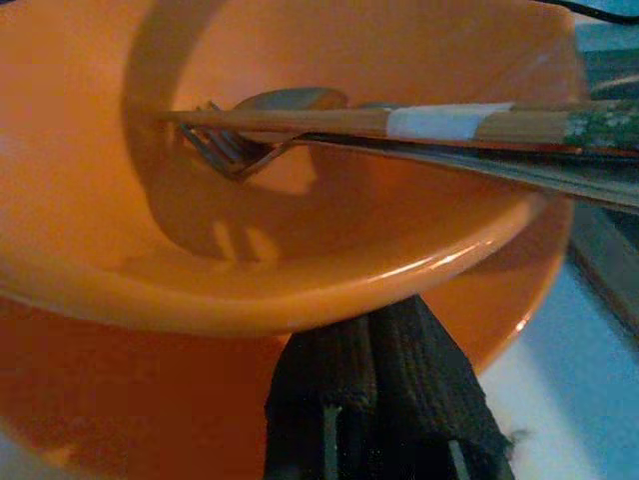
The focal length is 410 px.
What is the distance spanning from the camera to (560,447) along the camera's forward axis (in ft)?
0.39

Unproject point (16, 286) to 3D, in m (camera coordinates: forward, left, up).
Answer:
(0.059, 0.045, -0.006)

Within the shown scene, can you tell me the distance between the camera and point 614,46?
286 mm

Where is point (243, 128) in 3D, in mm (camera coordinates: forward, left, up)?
(130, 26, 37)

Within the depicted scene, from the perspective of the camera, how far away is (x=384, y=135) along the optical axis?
0.09m

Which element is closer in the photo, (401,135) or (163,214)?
(401,135)

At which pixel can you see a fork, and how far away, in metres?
(225, 145), 0.150 metres

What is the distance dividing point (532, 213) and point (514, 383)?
2.94 inches

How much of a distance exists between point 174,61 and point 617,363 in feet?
0.62

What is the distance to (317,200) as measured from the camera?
14.9cm

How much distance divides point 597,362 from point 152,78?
0.601ft

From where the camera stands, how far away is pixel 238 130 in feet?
0.43

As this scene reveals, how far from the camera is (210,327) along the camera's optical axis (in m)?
0.06

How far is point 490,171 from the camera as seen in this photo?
8.0cm

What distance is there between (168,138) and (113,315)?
106 millimetres

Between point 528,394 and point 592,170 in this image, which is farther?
point 528,394

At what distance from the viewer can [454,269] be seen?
6.8cm

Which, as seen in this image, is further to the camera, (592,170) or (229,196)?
(229,196)
